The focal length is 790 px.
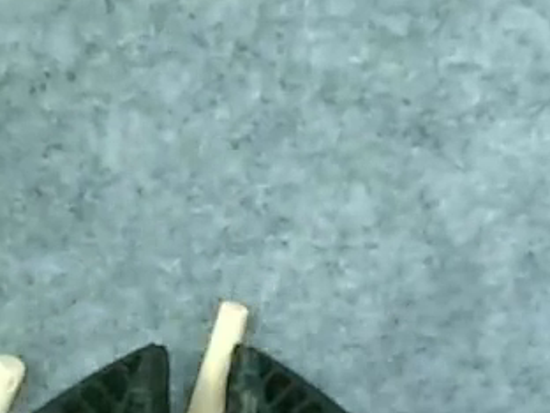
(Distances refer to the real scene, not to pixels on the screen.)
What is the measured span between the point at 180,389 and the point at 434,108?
0.198 ft

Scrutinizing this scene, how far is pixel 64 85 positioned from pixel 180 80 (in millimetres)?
17

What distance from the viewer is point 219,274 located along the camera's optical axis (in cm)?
12.5

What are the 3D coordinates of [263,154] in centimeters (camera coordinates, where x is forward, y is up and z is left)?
(12.0, 0.8, 0.2)

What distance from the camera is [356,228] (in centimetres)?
12.4

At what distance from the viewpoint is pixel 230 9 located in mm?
114

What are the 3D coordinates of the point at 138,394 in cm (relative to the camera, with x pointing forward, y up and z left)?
(11.2, -2.7, 1.9)

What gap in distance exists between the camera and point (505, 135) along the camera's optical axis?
12.0cm

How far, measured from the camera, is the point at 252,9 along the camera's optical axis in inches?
4.51

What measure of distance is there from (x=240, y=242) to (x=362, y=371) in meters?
0.030

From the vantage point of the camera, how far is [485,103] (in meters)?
0.119

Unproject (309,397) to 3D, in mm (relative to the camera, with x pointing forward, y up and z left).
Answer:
(112, -27, -5)

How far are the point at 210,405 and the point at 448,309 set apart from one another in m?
0.041

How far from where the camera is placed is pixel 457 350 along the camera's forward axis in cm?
13.0

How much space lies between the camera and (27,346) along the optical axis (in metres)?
0.128

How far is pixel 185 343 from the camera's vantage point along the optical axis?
129mm
